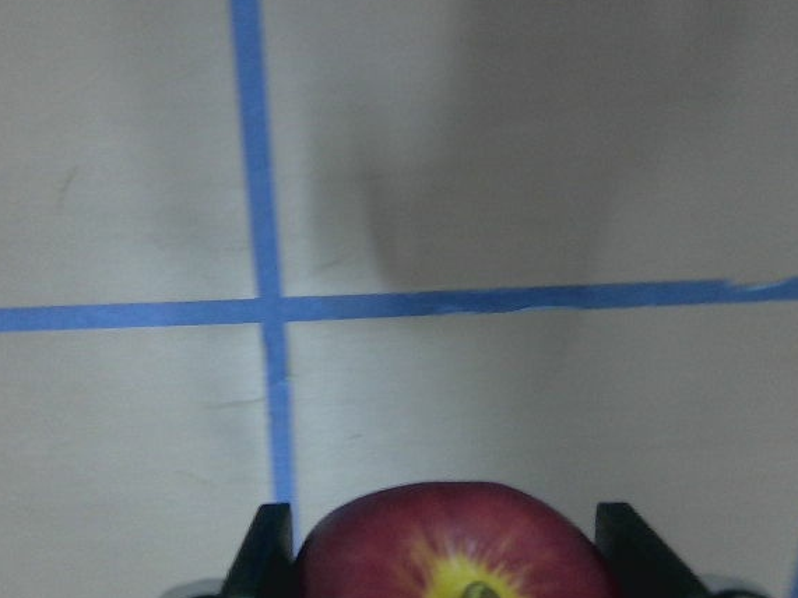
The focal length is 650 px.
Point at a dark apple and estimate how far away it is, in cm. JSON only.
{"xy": [421, 553], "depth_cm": 12.5}
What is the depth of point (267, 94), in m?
0.221
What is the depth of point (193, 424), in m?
0.268
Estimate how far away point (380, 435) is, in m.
0.271
